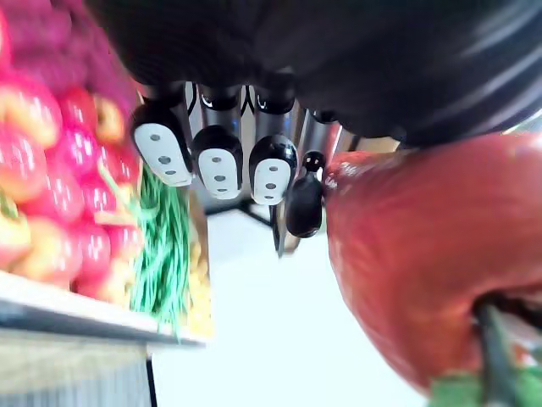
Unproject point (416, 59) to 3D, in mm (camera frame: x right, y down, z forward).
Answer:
(28, -31, 52)

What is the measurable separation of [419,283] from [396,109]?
4.3 centimetres

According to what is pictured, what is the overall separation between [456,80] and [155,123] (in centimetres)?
8.7

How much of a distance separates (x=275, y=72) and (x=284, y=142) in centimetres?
3.8

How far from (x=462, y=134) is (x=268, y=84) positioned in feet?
0.168

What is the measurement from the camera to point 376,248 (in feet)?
0.222

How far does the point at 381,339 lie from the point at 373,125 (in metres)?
0.062

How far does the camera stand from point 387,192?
6.7 centimetres

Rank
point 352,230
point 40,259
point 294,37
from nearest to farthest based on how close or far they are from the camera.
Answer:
point 294,37
point 352,230
point 40,259

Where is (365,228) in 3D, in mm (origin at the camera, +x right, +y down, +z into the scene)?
(24, 5, 71)

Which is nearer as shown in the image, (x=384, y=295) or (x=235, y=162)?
(x=384, y=295)

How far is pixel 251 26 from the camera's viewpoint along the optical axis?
0.174 ft

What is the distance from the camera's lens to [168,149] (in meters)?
0.103

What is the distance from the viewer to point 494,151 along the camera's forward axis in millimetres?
55

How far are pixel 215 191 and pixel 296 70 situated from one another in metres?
0.077

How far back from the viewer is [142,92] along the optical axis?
0.081 metres

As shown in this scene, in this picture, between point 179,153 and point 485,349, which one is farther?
point 179,153

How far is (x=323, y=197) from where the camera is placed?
0.371 feet

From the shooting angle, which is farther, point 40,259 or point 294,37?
point 40,259

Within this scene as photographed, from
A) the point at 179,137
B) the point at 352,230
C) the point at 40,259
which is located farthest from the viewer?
the point at 40,259

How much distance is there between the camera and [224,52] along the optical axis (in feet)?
0.197

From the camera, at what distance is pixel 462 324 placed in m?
0.061

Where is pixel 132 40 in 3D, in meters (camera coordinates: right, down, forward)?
(-0.033, -0.039, 0.058)
